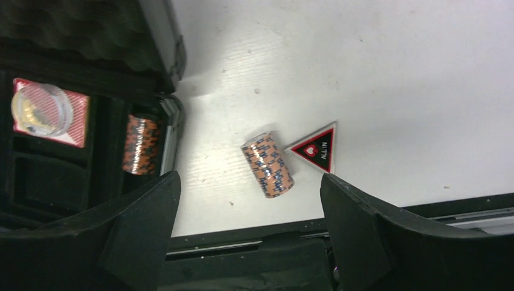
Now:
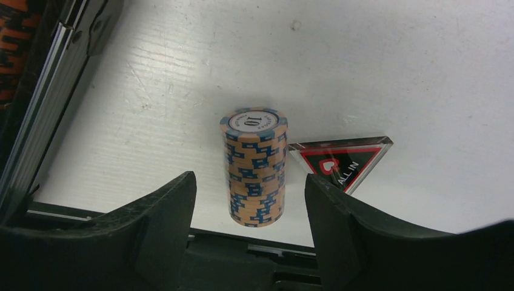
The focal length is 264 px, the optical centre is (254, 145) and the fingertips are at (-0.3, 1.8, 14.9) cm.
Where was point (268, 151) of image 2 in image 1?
[264, 147]
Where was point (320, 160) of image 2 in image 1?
[304, 149]
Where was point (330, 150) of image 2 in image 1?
[306, 141]
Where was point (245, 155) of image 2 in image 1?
[254, 154]
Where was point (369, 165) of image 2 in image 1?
[333, 141]
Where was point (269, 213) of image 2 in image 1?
[282, 184]
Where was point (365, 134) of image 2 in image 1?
[322, 125]
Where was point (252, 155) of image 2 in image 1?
[257, 152]
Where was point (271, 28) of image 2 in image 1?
[247, 97]
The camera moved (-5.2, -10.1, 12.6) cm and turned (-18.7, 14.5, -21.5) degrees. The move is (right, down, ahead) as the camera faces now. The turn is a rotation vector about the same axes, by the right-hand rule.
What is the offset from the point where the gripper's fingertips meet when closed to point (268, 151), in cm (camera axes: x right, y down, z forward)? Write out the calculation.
Match in image 1: (264, 147)
Lens distortion: small
Corrected for the turn = (264, 147) rotated by (18.7, -14.5, 21.5) degrees = (212, 49)
Disparity in y = 49 - 151 = -102 px
Pixels from centre = 49 - 145 = -96 px
Depth = (focal length · move down - pixels from centre · move ahead) / disparity = (264 · (-10.1) - (-96) · 12.6) / (-102) = (-2666.4 - (-1209.6)) / (-102) = -1456.8 / (-102) = 14.3 cm
Right of the camera = (x - centre x) · depth / focal length = (268 - 254) · 14.3 / 264 = 0.8 cm
Down from the camera = (y - centre y) · depth / focal length = (151 - 145) · 14.3 / 264 = 0.3 cm
Offset = (right, down, depth) - fingertips = (0.8, 0.3, 14.3) - (-0.3, 1.8, 14.9) = (1.1, -1.5, -0.6) cm
If I closed now, would that point be between the fingertips? maybe
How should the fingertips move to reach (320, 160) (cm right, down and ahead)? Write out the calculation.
Match in image 1: (304, 149)
Lens distortion: small
Corrected for the turn = (304, 149) rotated by (18.7, -14.5, 21.5) degrees = (250, 69)
Disparity in y = 69 - 160 = -91 px
Pixels from centre = 69 - 145 = -76 px
Depth = (focal length · move down - pixels from centre · move ahead) / disparity = (264 · (-10.1) - (-76) · 12.6) / (-91) = (-2666.4 - (-957.6)) / (-91) = -1708.8 / (-91) = 18.8 cm
Right of the camera = (x - centre x) · depth / focal length = (320 - 254) · 18.8 / 264 = 4.7 cm
Down from the camera = (y - centre y) · depth / focal length = (160 - 145) · 18.8 / 264 = 1.1 cm
Offset = (right, down, depth) - fingertips = (4.7, 1.1, 18.8) - (-0.3, 1.8, 14.9) = (5.0, -0.7, 3.9) cm
If I closed now, would that point be between the fingertips? no
